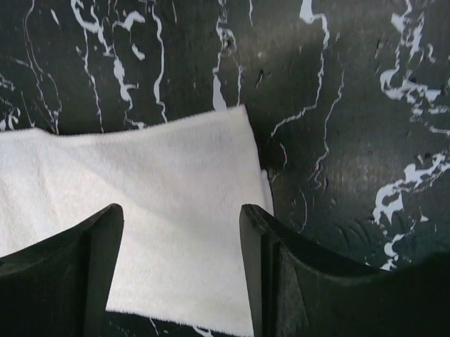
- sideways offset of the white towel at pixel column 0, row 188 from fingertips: left: 0.16 m
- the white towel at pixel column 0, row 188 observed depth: 0.27 m
